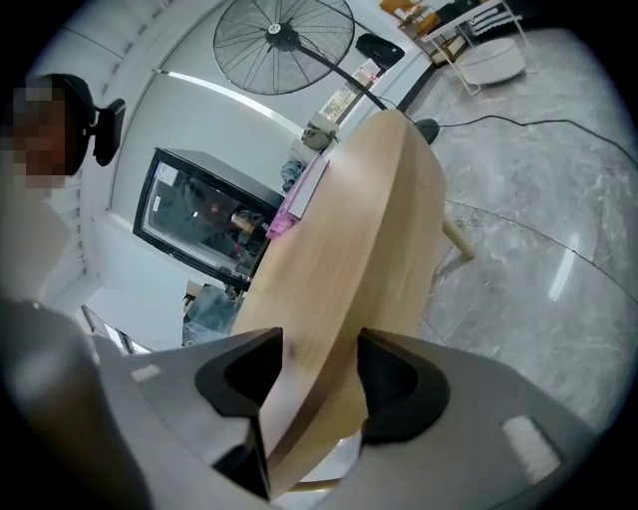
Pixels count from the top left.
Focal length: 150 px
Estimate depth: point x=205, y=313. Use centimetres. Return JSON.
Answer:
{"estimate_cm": 109.0}
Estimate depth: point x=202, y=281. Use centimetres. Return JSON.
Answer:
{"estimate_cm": 136.2}
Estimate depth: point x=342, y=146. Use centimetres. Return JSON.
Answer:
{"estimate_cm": 26.4}
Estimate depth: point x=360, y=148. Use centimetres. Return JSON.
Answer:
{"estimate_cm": 16.5}
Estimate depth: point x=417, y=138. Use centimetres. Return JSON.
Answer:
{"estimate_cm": 10.1}
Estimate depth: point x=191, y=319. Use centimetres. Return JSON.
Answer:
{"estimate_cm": 95.6}
